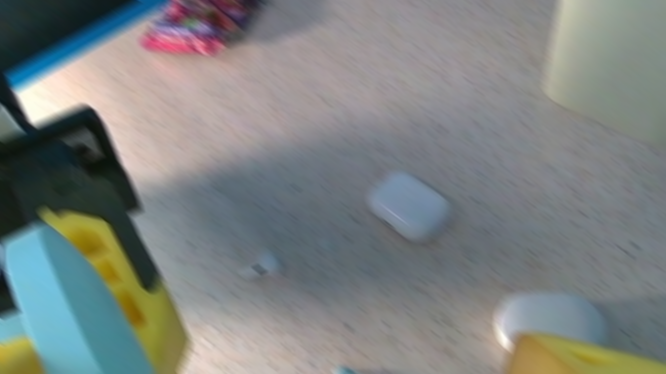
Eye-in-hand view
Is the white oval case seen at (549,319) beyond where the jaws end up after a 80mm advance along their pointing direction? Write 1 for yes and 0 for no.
1
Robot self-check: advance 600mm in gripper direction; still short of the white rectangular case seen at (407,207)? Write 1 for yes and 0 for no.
0
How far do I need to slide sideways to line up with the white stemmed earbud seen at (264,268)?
Left 12mm.
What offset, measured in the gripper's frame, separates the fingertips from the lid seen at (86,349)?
Left 34mm, up 9mm, back 6mm.
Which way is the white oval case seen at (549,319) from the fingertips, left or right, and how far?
Right 166mm.
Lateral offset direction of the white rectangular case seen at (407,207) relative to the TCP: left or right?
Right.
